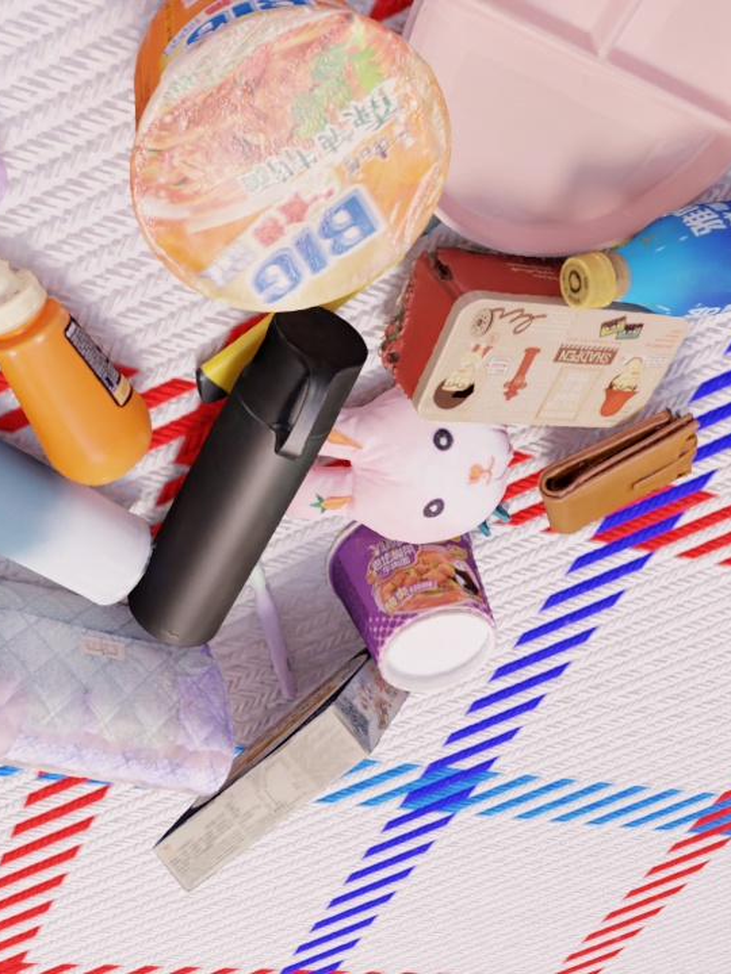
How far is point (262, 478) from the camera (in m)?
0.730
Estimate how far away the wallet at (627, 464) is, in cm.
83.0
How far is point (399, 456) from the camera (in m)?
0.780
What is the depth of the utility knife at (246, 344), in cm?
73.8
